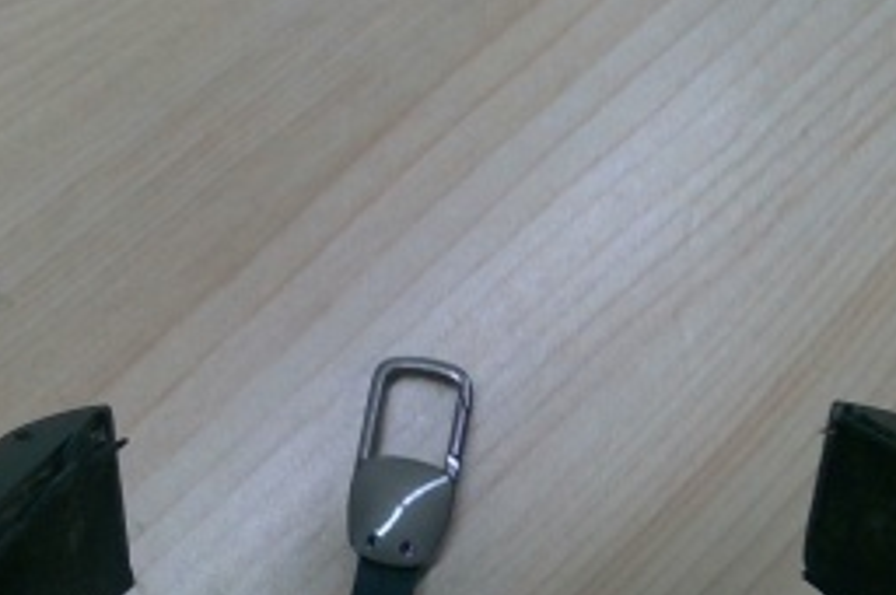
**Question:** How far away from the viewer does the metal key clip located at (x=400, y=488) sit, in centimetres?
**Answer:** ~15.2 cm

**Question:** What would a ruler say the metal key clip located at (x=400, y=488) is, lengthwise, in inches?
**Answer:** ~1.7 in

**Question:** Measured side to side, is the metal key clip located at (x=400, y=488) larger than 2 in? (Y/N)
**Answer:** N

